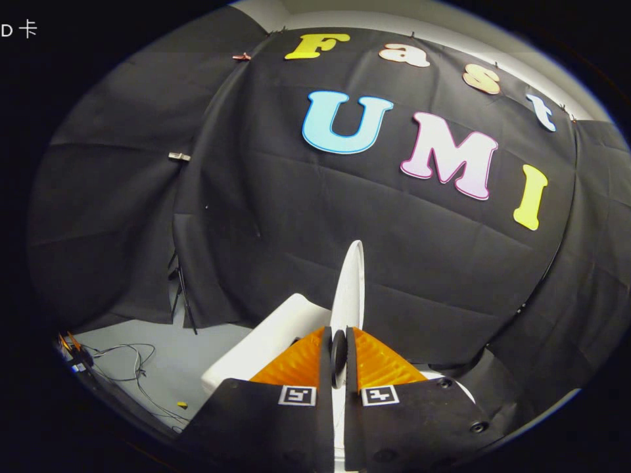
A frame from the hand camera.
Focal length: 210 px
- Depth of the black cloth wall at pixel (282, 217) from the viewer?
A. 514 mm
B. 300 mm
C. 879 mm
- C.
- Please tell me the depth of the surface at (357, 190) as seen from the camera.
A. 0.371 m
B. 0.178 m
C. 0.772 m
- C.
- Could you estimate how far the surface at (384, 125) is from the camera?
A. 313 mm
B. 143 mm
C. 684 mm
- C.
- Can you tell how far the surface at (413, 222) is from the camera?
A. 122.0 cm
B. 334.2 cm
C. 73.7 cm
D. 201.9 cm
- C.
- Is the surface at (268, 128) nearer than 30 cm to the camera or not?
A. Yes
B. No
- B.
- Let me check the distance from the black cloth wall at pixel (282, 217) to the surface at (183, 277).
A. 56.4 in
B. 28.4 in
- B.
